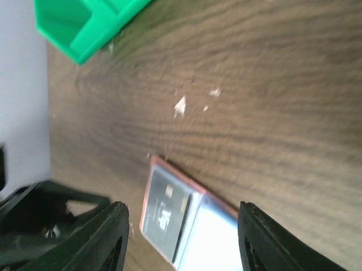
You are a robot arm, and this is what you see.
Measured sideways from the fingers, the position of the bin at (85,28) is 11.5 cm to the left.
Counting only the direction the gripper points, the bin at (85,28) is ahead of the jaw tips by 21.1 cm.
